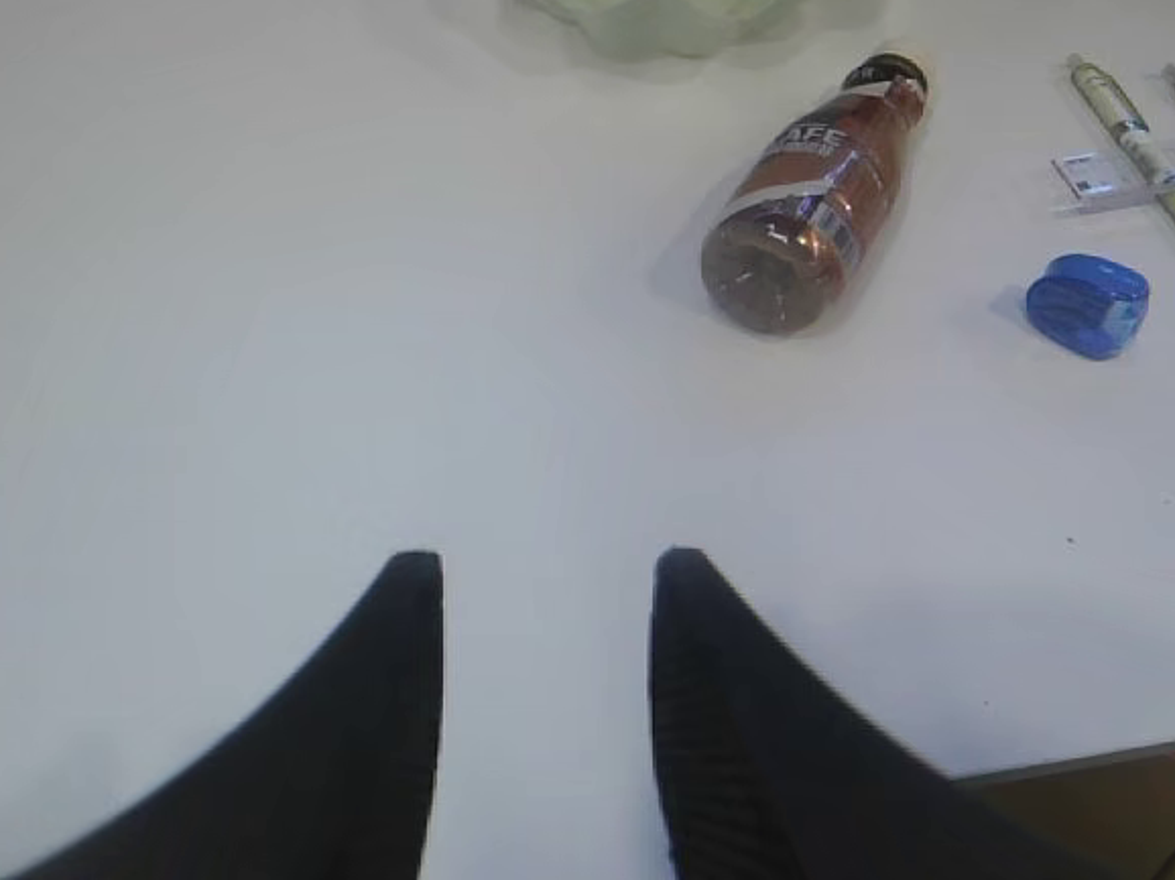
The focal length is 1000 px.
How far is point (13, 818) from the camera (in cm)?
31.9
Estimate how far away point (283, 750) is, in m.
0.077
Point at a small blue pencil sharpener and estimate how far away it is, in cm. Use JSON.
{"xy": [1088, 305], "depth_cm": 38.9}
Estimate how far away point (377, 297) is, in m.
0.442
